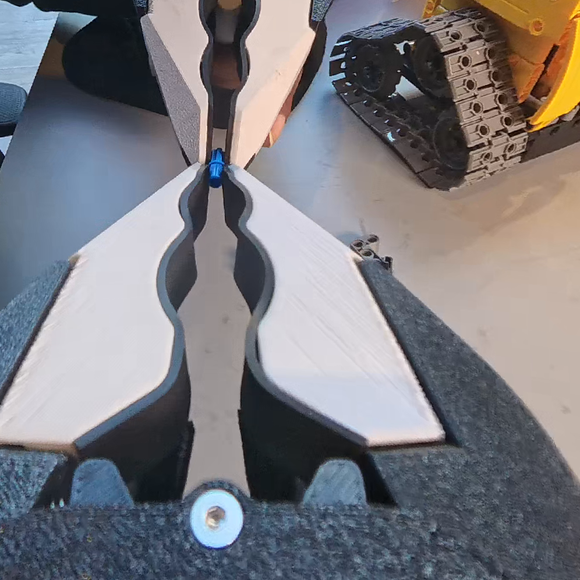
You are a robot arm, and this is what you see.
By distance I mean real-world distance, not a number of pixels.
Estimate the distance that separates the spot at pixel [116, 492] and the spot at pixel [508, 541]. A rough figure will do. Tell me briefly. The distance is about 5 centimeters.
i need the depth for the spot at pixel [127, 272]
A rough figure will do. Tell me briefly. Maybe 9 centimeters.
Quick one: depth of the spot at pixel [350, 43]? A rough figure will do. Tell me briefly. Its depth is about 30 centimeters.
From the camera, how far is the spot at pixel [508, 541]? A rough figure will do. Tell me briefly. Roughly 6 centimeters from the viewpoint.
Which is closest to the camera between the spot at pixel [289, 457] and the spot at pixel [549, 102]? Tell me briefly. The spot at pixel [289, 457] is closer.
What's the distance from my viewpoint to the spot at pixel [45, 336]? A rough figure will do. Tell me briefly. 7 centimeters or so.
